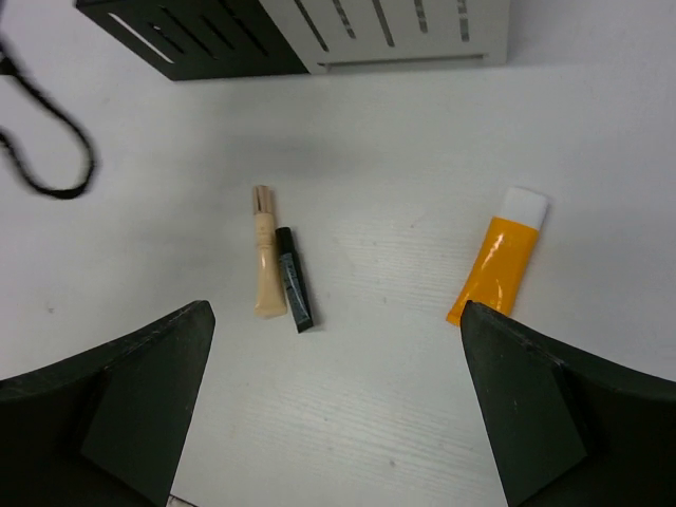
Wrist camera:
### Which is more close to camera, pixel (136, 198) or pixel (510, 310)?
pixel (510, 310)

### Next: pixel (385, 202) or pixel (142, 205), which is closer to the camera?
pixel (385, 202)

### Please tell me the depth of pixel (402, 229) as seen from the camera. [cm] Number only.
36.1

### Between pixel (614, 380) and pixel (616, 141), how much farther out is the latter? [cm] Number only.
23.9

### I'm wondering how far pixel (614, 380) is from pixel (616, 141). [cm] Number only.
30.9

